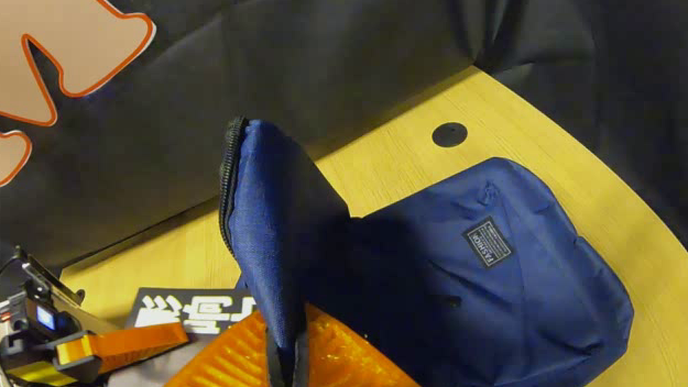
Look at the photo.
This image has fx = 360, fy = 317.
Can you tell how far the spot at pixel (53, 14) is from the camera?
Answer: ~25.0 cm
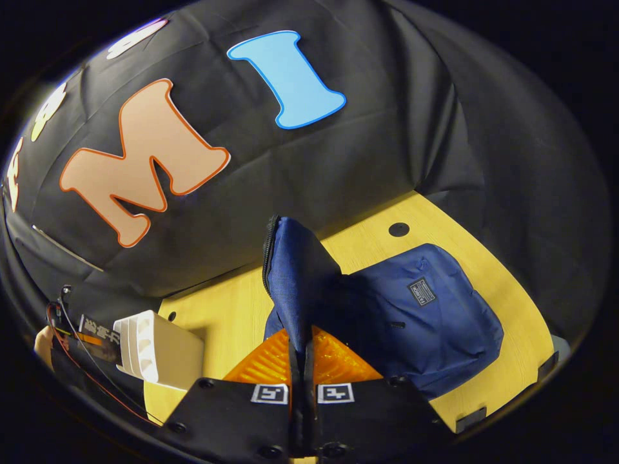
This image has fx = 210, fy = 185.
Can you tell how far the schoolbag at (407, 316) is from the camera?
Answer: ~25.6 cm
